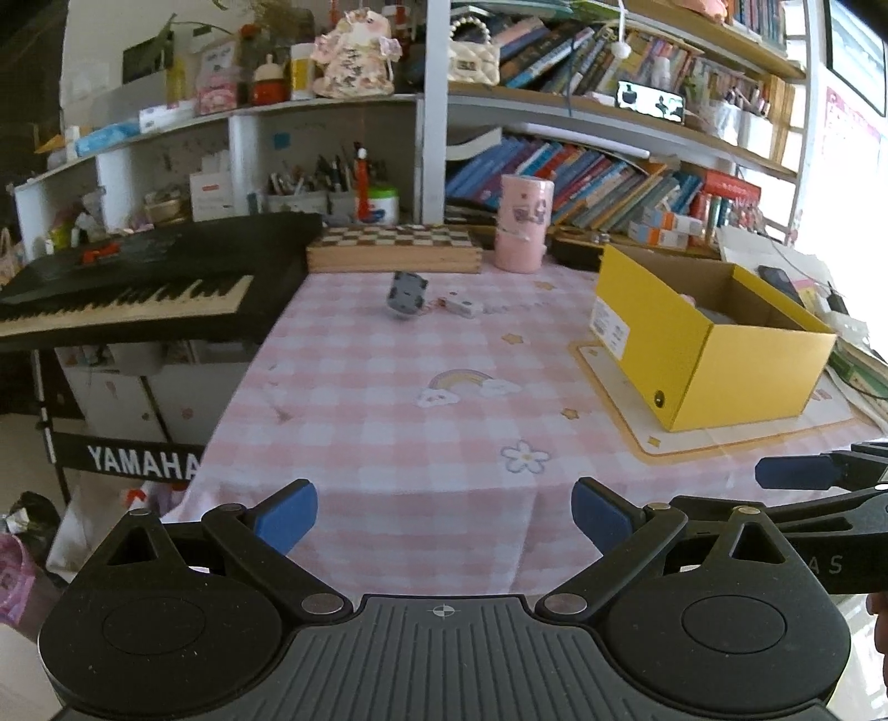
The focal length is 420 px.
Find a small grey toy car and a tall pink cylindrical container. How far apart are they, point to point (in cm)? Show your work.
Small grey toy car: at (407, 293), depth ≈ 48.8 cm
Tall pink cylindrical container: at (525, 222), depth ≈ 62.3 cm
Gap across the image ≈ 22.8 cm
Depth gap = 62.3 − 48.8 = 13.5 cm
Distance = √(gap across the image² + depth gap²) = √(22.8² + 13.5²) = 26.5 cm
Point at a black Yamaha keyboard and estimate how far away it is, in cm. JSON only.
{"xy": [139, 283], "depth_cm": 56.7}
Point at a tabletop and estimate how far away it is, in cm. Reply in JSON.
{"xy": [389, 389], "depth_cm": 38.9}
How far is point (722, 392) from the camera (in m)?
0.33
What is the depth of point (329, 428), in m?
0.34
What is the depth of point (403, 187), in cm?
92.2
